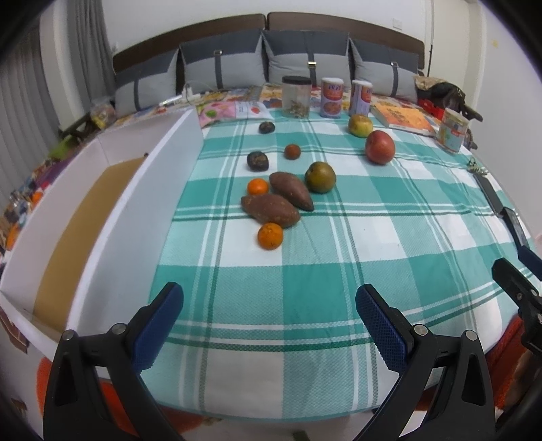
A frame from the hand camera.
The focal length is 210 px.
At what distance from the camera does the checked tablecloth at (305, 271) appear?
23.8 cm

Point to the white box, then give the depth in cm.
(111, 216), 17.3 cm

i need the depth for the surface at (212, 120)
52.7 cm

